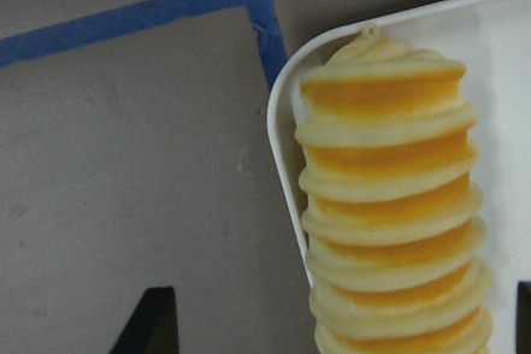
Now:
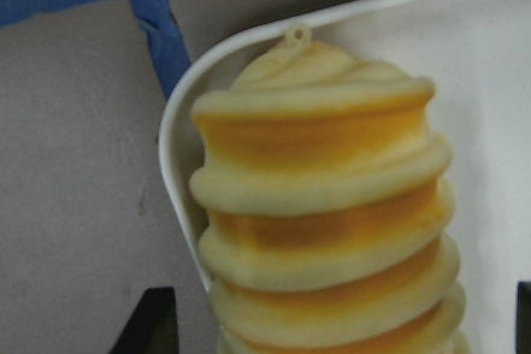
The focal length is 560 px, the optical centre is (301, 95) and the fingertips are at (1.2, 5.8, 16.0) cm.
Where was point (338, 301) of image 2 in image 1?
[403, 210]
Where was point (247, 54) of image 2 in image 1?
[330, 48]
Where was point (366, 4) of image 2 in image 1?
[416, 11]
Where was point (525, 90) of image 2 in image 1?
[527, 76]
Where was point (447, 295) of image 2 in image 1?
[475, 218]
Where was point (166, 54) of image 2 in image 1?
[270, 48]
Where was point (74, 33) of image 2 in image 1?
[206, 32]
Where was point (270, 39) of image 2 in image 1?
[351, 34]
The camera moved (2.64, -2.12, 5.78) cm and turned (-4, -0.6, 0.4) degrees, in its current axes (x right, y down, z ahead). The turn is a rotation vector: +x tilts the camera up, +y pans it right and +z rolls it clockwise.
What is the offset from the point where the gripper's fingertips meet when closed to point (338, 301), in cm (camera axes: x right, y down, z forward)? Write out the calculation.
Same point in image 1: (403, 210)
Lens distortion: small
With the camera's turn undone = (403, 210) rotated by (4, 0.6, -0.4) degrees = (408, 169)
Parallax in y = 169 - 301 = -132 px
Pixels from centre = 169 - 95 = 74 px
Depth = (focal length * move down - pixels from centre * move ahead) / parallax = (560 * (-2.12) - 74 * 5.78) / (-132) = (-1187.2 - 427.72) / (-132) = -1614.92 / (-132) = 12.2 cm
Right of the camera = (x - centre x) * depth / focal length = (338 - 301) * 12.2 / 560 = 0.8 cm
Down from the camera = (y - centre y) * depth / focal length = (301 - 95) * 12.2 / 560 = 4.5 cm
From the fingertips = (right, down, depth) - fingertips = (0.8, 4.5, 12.2) - (1.2, 5.8, 16.0) = (-0.4, -1.3, -3.8) cm
Would closing now pinch that exact spot? maybe
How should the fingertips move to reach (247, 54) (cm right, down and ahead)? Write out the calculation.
Same point in image 1: (330, 48)
Lens distortion: small
With the camera's turn undone = (330, 48) rotated by (4, 0.6, -0.4) degrees = (336, 8)
Parallax in x = 336 - 247 = 89 px
Pixels from centre = 336 - 301 = 35 px
Depth = (focal length * move right - pixels from centre * move ahead) / parallax = (560 * 2.64 - 35 * 5.78) / 89 = (1478.4 - 202.3) / 89 = 1276.1 / 89 = 14.3 cm
Right of the camera = (x - centre x) * depth / focal length = (247 - 301) * 14.3 / 560 = -1.4 cm
Down from the camera = (y - centre y) * depth / focal length = (54 - 95) * 14.3 / 560 = -1.0 cm
From the fingertips = (right, down, depth) - fingertips = (-1.4, -1.0, 14.3) - (1.2, 5.8, 16.0) = (-2.6, -6.8, -1.7) cm
Would closing now pinch that exact spot? no
